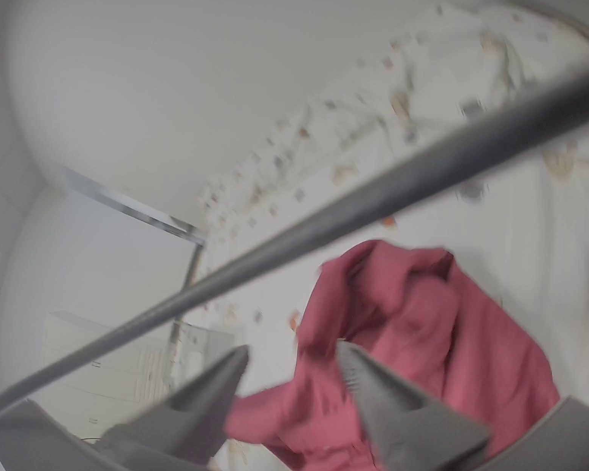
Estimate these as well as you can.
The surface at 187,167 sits 1.326 m from the camera.
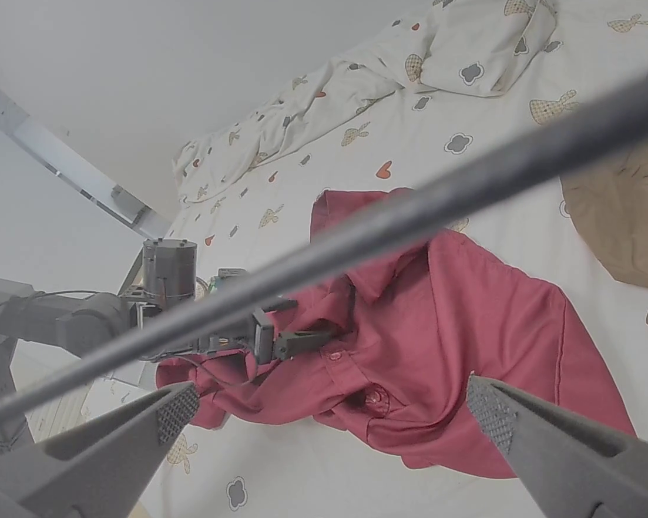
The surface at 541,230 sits 0.284 m from the camera.
